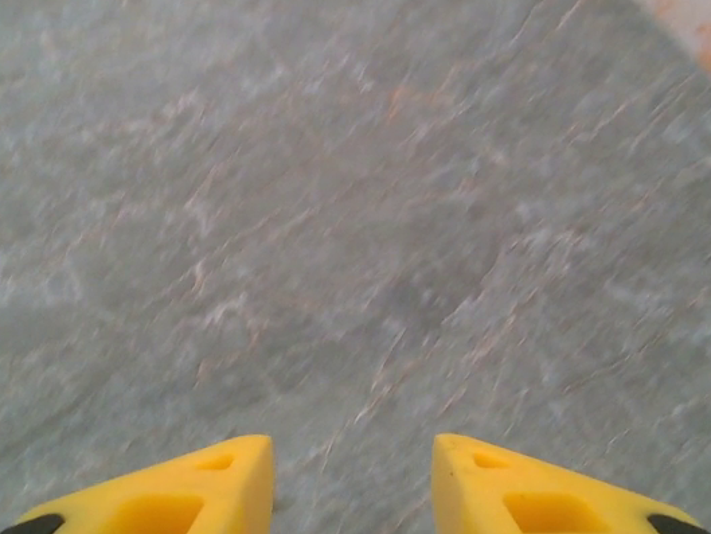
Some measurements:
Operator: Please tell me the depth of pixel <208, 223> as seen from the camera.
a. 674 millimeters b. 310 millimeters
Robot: b
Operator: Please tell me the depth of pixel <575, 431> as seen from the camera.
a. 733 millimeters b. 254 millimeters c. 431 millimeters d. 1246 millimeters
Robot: b
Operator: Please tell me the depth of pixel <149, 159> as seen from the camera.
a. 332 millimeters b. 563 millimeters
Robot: a
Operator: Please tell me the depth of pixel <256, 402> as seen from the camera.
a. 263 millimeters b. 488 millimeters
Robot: a
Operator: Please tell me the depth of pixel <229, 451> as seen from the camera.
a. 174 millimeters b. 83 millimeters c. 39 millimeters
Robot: b
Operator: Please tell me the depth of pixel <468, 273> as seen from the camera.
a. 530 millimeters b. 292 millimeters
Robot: b
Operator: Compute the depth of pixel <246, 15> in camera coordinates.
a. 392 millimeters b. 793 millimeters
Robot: a
